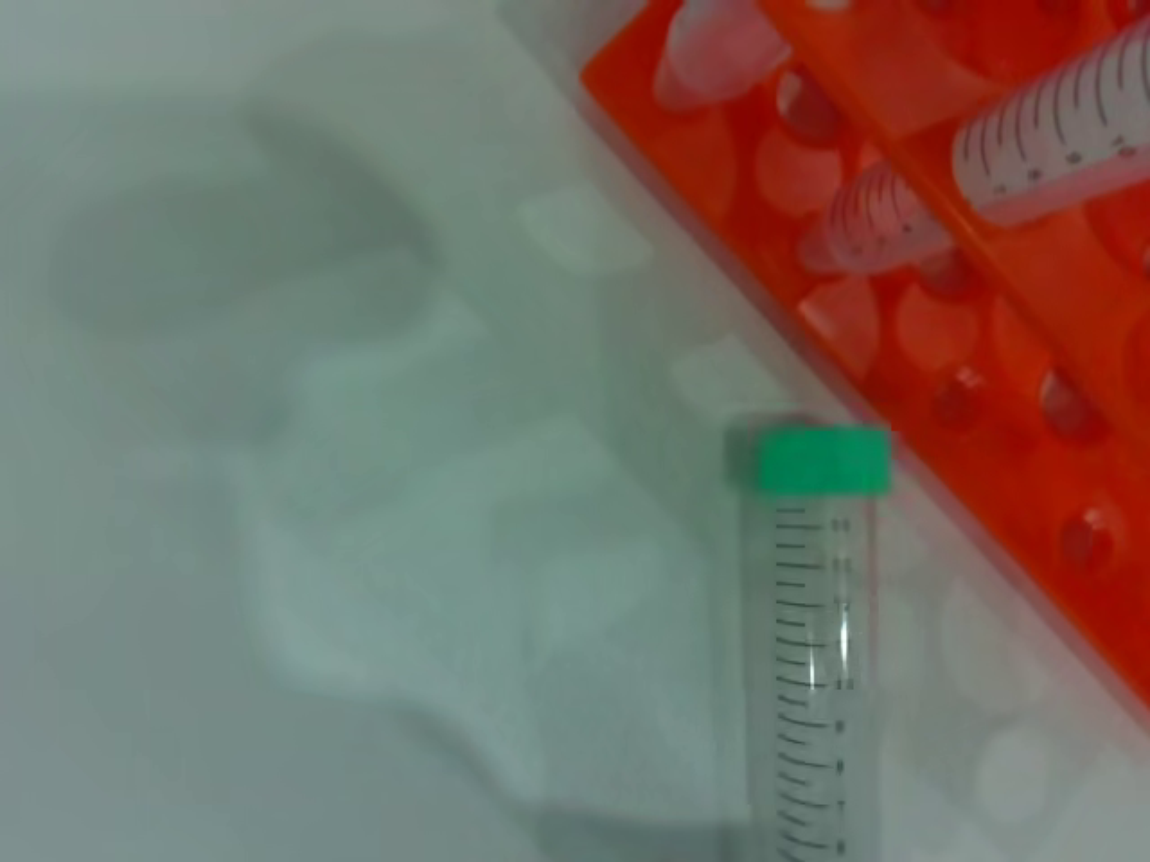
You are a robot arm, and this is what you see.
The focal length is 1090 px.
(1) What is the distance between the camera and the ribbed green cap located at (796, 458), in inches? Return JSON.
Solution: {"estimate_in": 6.4}
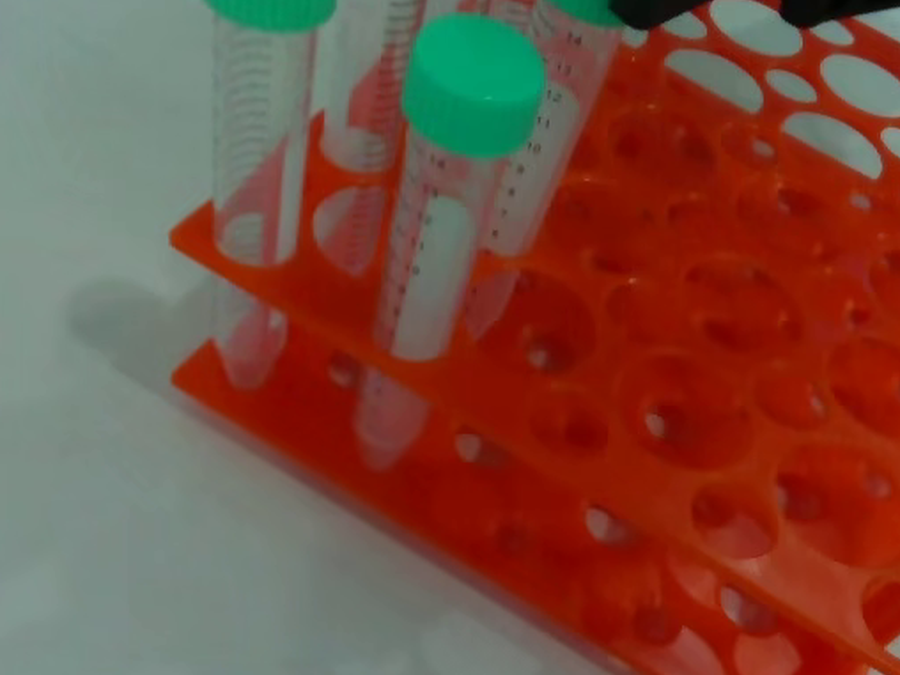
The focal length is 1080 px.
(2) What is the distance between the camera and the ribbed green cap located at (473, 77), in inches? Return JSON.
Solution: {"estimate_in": 5.6}
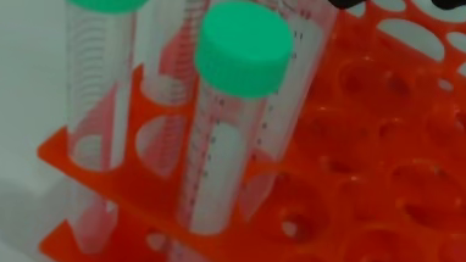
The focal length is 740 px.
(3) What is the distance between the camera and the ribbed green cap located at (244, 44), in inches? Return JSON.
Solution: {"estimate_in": 5.6}
